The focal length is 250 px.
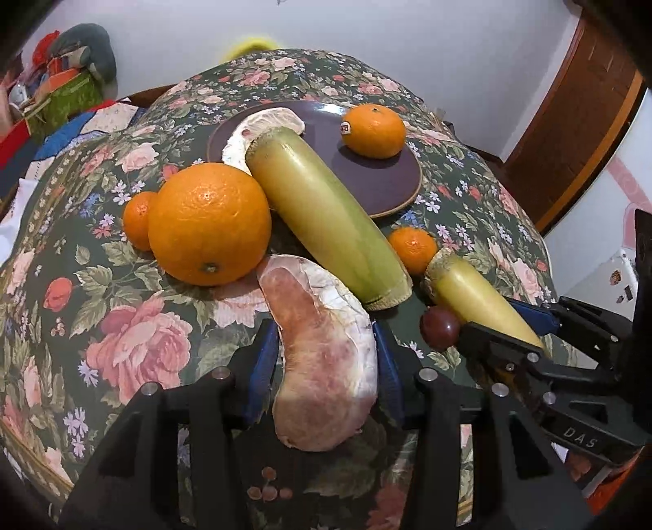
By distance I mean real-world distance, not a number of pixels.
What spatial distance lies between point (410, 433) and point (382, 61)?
1635 millimetres

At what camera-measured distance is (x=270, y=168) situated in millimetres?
116

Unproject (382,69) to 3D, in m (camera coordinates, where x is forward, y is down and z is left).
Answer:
(1.145, -1.153, -0.330)

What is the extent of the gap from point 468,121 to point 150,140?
206.2 cm

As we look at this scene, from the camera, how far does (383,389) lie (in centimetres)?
8.5

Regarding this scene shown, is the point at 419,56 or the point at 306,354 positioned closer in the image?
the point at 306,354

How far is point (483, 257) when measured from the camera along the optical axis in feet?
0.590

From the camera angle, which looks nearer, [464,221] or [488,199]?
[464,221]

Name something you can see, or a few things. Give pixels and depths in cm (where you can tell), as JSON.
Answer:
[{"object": "peeled pomelo wedge", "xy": [326, 359], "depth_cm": 9.9}, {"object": "wooden door", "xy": [571, 121]}, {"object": "dark grape", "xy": [440, 326], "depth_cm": 12.4}, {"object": "small mandarin", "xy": [411, 248], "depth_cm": 14.1}]

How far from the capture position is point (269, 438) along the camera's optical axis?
85 mm

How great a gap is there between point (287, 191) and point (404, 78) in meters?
1.633

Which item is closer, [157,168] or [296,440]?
[296,440]

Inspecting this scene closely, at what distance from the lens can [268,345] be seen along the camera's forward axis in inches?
3.85

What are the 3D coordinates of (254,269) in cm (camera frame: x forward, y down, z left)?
(13.7, 0.4, 4.1)

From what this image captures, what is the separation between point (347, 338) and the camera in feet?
0.337

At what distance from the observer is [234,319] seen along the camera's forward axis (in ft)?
0.386

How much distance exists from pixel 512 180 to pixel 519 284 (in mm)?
2192

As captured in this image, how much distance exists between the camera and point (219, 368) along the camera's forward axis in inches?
3.07
